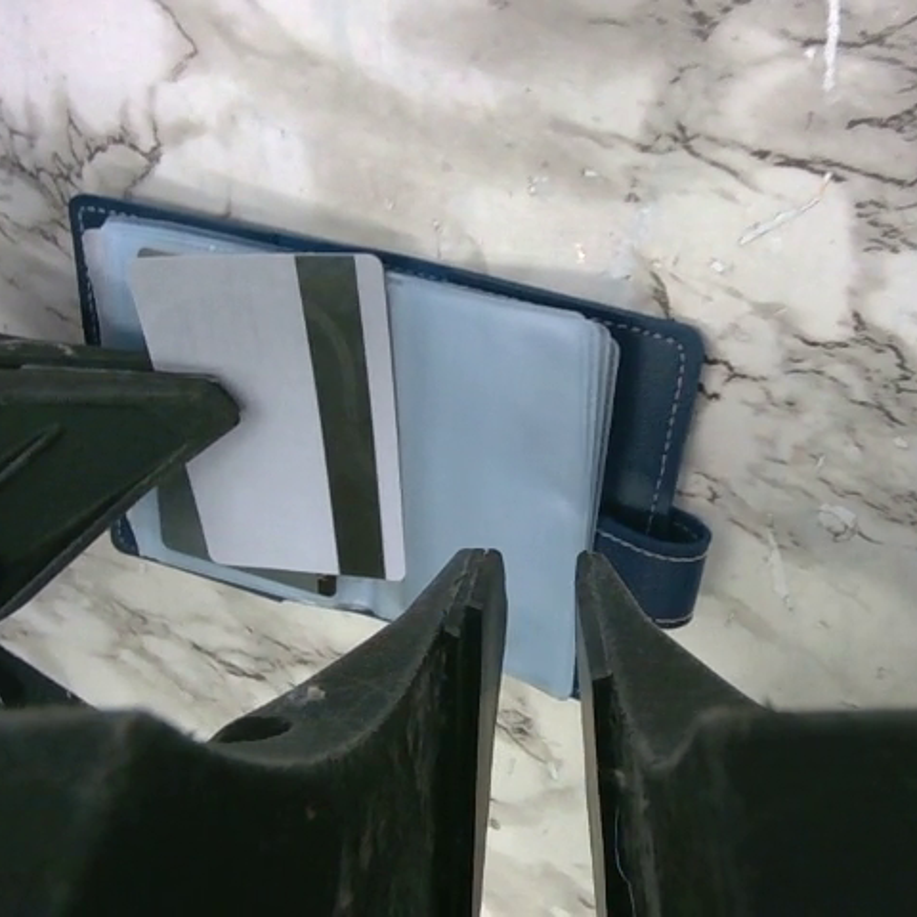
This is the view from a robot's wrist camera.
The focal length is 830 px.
<question>Give the lateral move that would center the gripper on the card holder at (652, 539). (Unit: meters) Answer in a sentence.</question>
<answer>For the fingers to line up with the card holder at (652, 539), the hand should shift 0.025 m to the right.</answer>
<question>Along the line the hand is pointing, how far ahead of the fingertips does the card holder at (652, 539) lie (meters)? Answer in a sentence.</question>
<answer>To be level with the card holder at (652, 539), the gripper must still advance 0.023 m.</answer>
